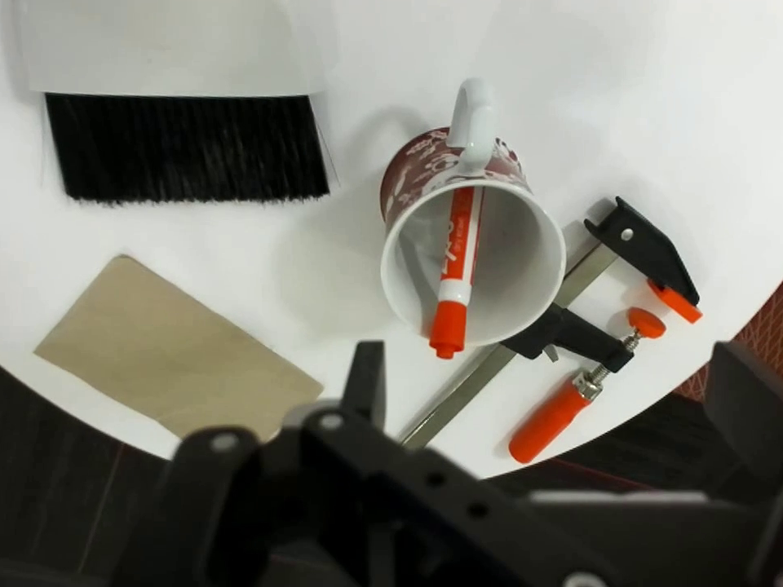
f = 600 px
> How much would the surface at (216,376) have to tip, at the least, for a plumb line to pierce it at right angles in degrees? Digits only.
1
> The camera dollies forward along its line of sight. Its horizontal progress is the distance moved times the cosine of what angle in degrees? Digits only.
58
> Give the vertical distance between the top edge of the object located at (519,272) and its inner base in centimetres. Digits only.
9.1
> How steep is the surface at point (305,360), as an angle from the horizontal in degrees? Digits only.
0
